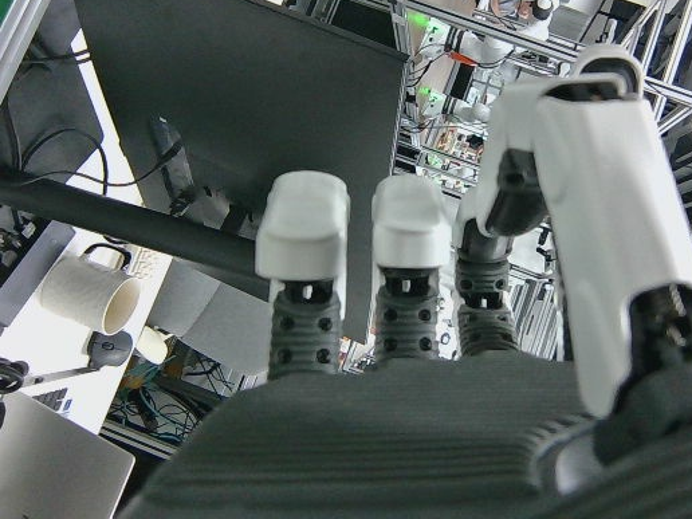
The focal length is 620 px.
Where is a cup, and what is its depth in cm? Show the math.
Location: (94, 294)
Opposite edges: (54, 265), (136, 302)
Size in the image = sqrt((136 - 54)^2 + (302 - 265)^2) = 90 px
True size: about 11.7 cm
Depth = focal length * true size / size in the image = 620 * 11.7 / 90 = 80.6 cm
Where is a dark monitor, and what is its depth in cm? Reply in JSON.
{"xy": [266, 90], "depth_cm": 54.8}
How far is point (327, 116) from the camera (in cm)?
54.3
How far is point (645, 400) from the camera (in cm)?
16.5
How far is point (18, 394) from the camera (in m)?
0.780
